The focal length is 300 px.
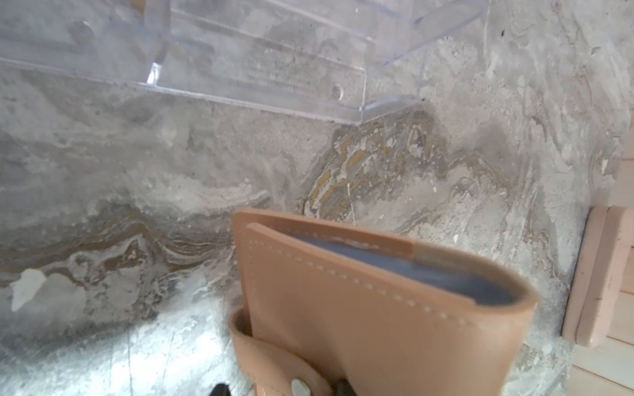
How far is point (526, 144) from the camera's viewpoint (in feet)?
0.910

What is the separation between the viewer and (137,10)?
0.308 ft

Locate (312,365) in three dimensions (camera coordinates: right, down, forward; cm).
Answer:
(-0.2, 5.0, 9.2)

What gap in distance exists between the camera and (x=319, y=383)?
8.8cm

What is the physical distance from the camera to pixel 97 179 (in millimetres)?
90

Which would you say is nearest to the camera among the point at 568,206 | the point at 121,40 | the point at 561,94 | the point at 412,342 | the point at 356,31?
the point at 412,342

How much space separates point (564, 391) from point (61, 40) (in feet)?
2.209

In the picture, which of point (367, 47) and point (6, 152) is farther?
point (367, 47)

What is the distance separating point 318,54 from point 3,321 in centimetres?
14.6

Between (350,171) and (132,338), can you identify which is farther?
(350,171)

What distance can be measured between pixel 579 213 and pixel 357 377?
0.419m

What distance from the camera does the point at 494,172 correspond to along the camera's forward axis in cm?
25.1

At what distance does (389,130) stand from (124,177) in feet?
0.434

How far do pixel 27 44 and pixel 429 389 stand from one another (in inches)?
5.37

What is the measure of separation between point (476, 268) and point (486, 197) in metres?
0.197

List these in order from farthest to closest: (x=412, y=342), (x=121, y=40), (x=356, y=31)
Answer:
(x=356, y=31) > (x=121, y=40) > (x=412, y=342)

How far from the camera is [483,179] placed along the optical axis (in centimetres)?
24.2

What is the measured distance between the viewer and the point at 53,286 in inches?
3.32

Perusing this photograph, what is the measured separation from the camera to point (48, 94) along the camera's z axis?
0.267ft

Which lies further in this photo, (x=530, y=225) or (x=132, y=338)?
(x=530, y=225)

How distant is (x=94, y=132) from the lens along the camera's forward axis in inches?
3.50

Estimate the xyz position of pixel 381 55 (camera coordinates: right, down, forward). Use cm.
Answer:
(3.0, -6.6, 16.2)

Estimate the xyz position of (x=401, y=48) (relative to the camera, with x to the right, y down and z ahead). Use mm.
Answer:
(42, -72, 171)
